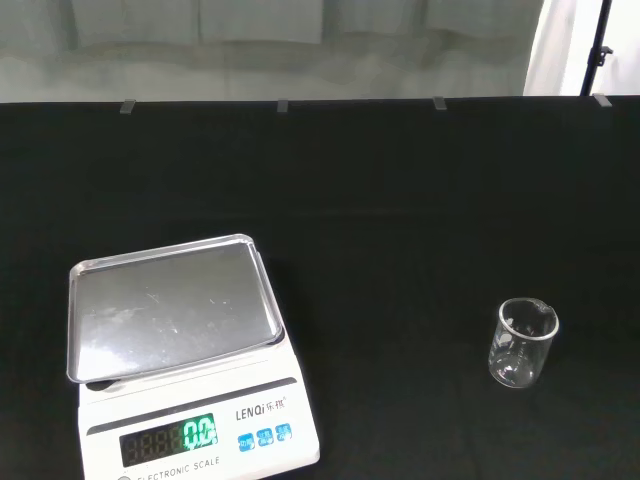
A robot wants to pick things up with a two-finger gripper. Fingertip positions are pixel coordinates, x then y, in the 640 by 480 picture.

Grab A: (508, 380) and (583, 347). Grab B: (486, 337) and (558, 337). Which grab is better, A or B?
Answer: B

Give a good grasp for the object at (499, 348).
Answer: [[484, 320], [563, 348]]

